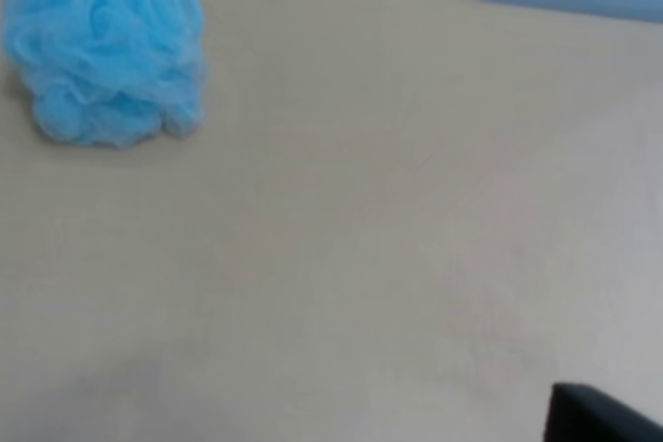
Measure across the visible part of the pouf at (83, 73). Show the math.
Actual size ≈ 12.4 cm
Endpoints: (18, 73), (202, 73)
Size in pixels = 202 − 18 = 184 px
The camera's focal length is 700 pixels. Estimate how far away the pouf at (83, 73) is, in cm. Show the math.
Depth = focal length × actual size ÷ size in pixels = 700 × 12.4 ÷ 184 = 47.2 cm
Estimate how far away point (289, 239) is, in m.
0.461
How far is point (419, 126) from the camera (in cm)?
52.0
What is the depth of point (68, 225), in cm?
47.0
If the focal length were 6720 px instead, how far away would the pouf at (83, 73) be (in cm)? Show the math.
Depth = focal length × actual size ÷ size in pixels = 6720 × 12.4 ÷ 184 = 452.9 cm
